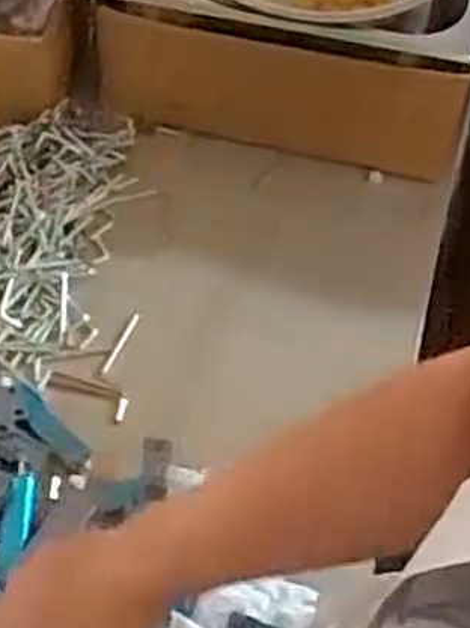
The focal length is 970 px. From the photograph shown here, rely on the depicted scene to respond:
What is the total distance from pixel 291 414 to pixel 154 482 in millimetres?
117

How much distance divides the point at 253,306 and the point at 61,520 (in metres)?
0.230

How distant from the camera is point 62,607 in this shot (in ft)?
1.590

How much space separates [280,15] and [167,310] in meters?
0.249

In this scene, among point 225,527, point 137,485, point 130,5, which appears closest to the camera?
point 225,527

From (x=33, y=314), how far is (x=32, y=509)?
165 millimetres

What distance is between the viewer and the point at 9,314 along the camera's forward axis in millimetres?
753

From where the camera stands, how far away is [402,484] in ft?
1.589

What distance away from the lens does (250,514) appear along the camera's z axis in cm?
48.0

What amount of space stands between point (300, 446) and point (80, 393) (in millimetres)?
278

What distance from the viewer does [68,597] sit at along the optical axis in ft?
1.592

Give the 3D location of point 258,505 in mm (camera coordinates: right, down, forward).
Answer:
(10, 90, 482)

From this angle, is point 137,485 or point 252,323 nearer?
point 137,485

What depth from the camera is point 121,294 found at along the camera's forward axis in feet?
2.551

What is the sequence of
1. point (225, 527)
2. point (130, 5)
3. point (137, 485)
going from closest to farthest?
point (225, 527)
point (137, 485)
point (130, 5)

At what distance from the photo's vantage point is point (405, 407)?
49.7cm

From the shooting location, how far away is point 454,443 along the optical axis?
0.487 m

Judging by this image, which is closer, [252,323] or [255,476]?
[255,476]

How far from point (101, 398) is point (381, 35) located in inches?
13.85

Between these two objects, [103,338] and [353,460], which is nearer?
[353,460]

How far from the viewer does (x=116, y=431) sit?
28.20 inches

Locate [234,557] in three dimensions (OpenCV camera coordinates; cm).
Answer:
(-0.1, 11.4, 48.4)

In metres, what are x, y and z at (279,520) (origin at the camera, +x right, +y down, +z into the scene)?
(0.020, 0.096, 0.482)
